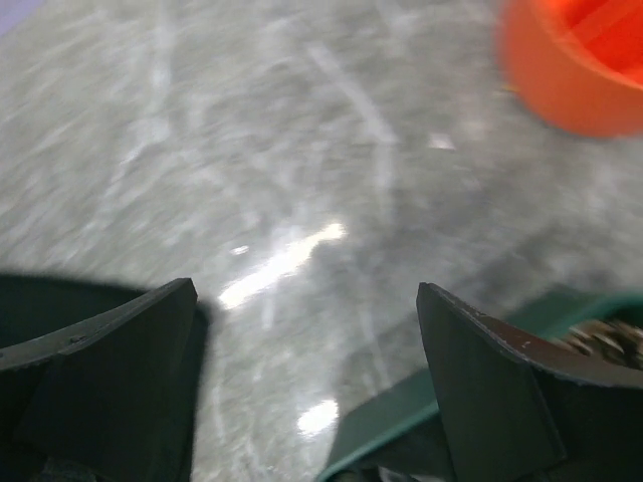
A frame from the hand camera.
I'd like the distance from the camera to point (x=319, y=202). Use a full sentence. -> The distance from the camera to point (x=319, y=202) is 30.9 cm.
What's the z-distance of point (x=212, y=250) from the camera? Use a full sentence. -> Point (x=212, y=250) has a depth from the camera of 32.1 cm.
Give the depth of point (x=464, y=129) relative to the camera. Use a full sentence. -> In camera coordinates, point (x=464, y=129) has a depth of 29.4 cm.
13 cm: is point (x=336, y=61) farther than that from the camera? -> yes
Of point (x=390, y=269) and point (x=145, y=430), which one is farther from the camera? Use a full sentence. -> Between point (x=145, y=430) and point (x=390, y=269), the greater distance from the camera belongs to point (x=390, y=269).
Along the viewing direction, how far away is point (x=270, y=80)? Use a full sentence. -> Measured from the camera, point (x=270, y=80) is 31.1 cm away.
